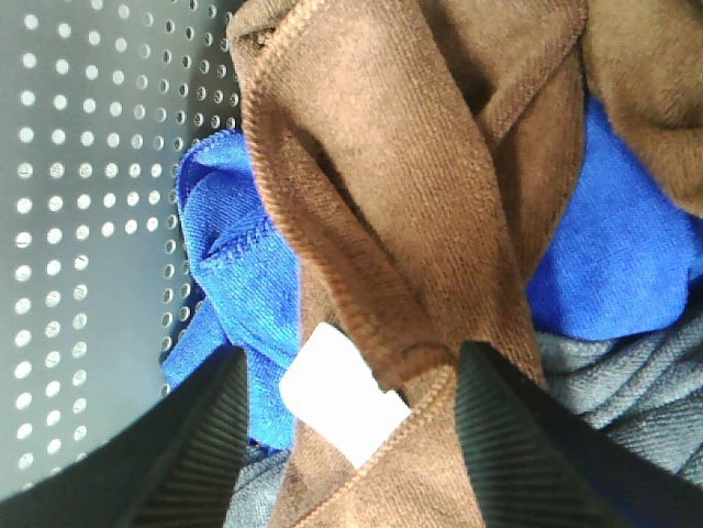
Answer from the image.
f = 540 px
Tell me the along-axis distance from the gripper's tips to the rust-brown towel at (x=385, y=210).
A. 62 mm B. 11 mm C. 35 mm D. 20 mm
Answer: C
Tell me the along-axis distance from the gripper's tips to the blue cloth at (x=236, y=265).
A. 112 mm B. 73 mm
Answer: B
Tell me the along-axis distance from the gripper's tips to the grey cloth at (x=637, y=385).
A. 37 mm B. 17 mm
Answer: A
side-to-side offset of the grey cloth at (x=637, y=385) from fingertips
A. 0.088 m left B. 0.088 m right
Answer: B
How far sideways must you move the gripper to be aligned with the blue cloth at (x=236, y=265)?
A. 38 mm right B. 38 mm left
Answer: B
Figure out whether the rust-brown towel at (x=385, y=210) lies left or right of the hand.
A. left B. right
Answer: B
